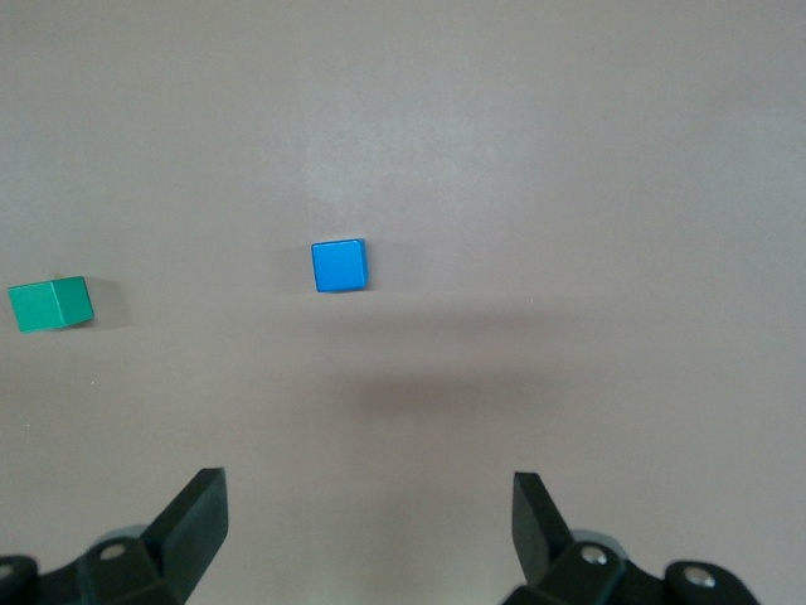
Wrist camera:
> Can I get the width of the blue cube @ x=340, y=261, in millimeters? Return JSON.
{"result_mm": 54}
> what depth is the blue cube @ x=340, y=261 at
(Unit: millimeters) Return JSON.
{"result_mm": 494}
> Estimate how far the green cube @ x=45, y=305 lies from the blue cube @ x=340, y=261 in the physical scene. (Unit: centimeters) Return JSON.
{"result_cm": 31.3}
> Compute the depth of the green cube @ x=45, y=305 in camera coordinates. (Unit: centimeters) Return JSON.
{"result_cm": 50.4}
